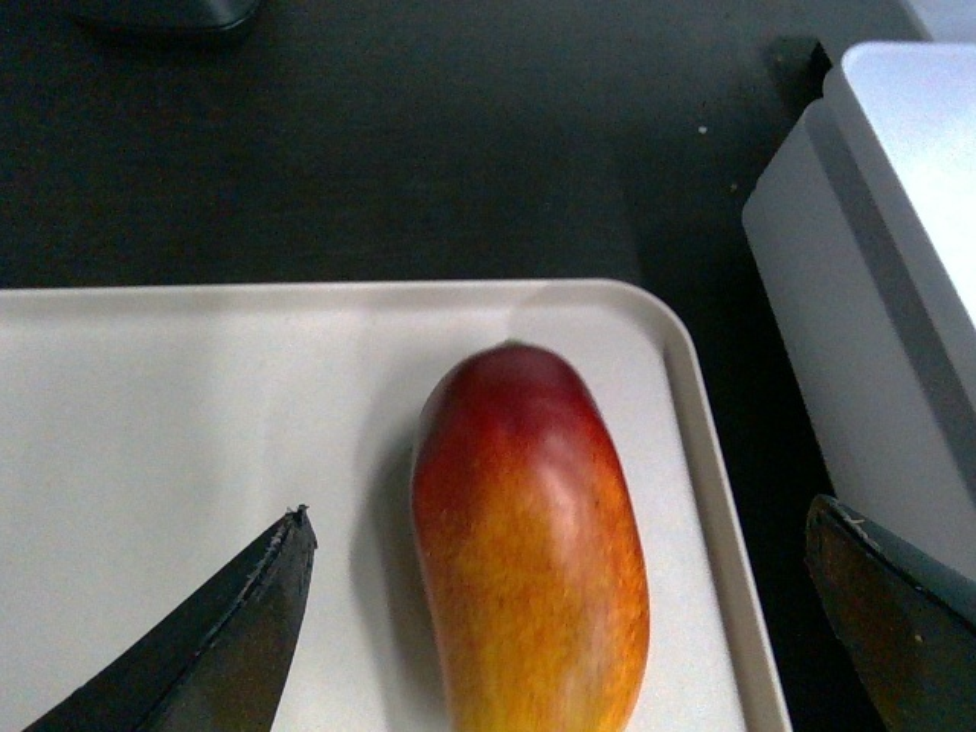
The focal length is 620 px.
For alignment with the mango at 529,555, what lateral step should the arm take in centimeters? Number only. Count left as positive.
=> 0.2
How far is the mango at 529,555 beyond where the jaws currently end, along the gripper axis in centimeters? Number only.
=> 2.5
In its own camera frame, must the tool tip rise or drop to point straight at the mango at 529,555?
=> down
